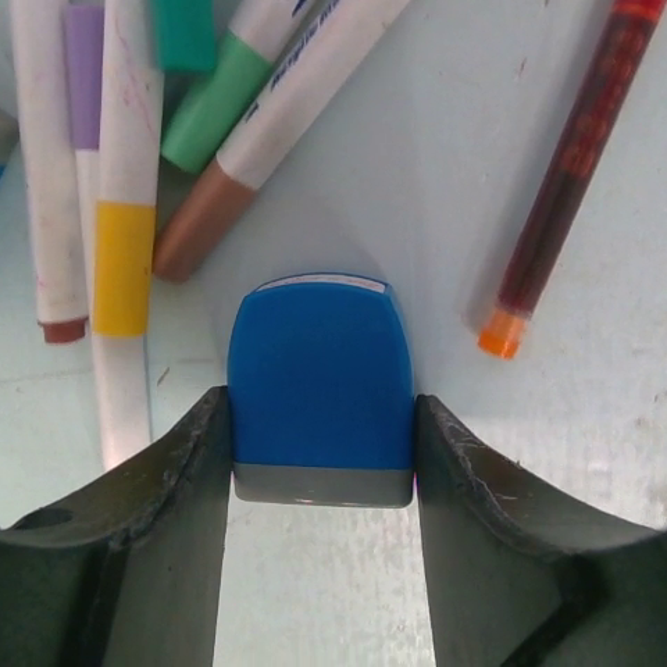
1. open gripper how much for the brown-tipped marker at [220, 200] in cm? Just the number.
1.2
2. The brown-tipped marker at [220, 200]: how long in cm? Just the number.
2.9
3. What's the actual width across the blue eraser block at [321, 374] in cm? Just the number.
4.1
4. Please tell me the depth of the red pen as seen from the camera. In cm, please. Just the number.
13.4
